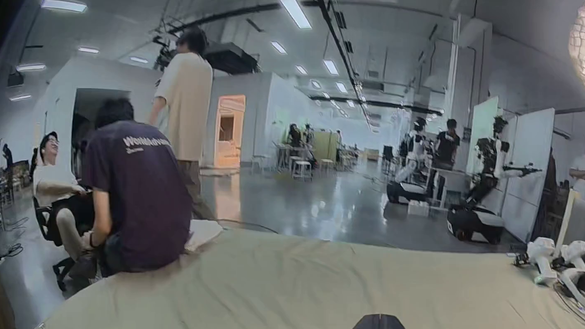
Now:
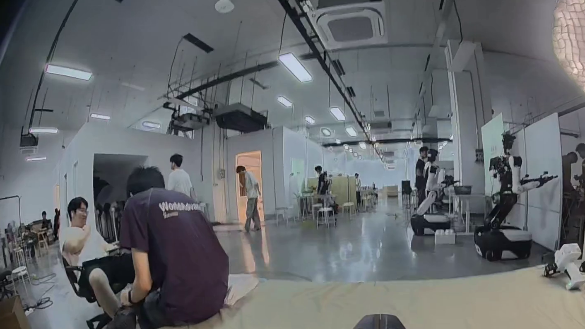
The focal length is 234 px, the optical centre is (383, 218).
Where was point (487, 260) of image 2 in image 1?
[457, 239]
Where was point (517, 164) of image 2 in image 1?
[504, 150]
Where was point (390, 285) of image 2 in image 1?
[357, 248]
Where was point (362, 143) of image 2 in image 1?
[350, 101]
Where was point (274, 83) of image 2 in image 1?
[271, 27]
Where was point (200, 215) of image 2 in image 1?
[167, 151]
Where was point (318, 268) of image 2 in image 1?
[288, 222]
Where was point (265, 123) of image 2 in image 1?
[255, 66]
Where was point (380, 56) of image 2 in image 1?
[386, 17]
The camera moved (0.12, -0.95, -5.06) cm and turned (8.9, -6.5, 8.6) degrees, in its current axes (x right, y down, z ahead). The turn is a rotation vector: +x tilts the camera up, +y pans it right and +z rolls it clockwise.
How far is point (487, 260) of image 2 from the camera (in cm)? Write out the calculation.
Match in image 1: (457, 239)
Lens distortion: too large to triangulate
Estimated depth ≈ 261.4 cm
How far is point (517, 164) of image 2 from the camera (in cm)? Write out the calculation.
Match in image 1: (504, 150)
Lens distortion: too large to triangulate
Estimated depth ≈ 232.5 cm
